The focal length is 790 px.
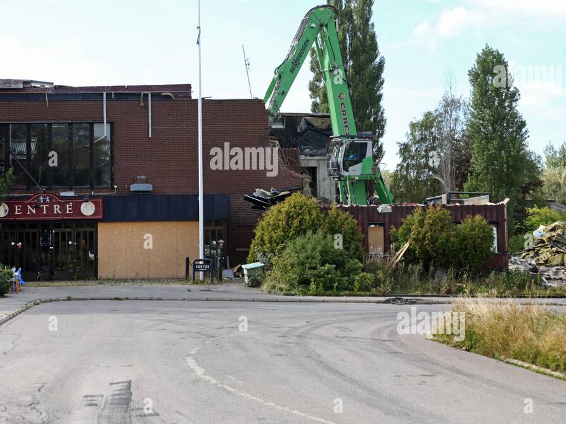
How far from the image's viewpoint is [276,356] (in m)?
13.1

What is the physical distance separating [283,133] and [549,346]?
116ft

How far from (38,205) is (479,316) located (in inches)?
1057

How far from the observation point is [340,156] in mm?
36335

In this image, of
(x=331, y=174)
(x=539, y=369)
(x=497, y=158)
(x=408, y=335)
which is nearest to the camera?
(x=539, y=369)

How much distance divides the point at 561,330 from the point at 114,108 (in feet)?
96.6

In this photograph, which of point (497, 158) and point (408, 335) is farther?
point (497, 158)

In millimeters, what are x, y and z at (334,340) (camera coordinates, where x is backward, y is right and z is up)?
(-15474, 989, -2496)

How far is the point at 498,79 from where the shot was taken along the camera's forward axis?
56.1m

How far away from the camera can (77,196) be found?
37.8m

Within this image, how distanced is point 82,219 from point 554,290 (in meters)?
21.2

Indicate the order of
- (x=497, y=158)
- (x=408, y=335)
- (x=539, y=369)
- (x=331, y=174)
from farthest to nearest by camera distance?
(x=497, y=158)
(x=331, y=174)
(x=408, y=335)
(x=539, y=369)

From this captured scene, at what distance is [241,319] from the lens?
63.4ft

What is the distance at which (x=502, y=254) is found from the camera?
1324 inches

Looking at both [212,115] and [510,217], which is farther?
[510,217]

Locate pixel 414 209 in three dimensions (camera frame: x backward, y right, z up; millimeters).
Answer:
(-32013, 5271, 95)

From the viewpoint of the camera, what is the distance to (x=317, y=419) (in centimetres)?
834

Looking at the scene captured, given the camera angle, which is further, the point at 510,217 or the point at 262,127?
the point at 510,217

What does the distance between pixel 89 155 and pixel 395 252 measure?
1611cm

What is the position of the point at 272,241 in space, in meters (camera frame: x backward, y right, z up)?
(-31.06, -0.40, -1.15)

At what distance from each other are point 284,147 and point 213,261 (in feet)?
46.3

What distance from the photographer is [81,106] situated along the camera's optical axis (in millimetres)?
38485

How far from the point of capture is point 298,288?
28.4m
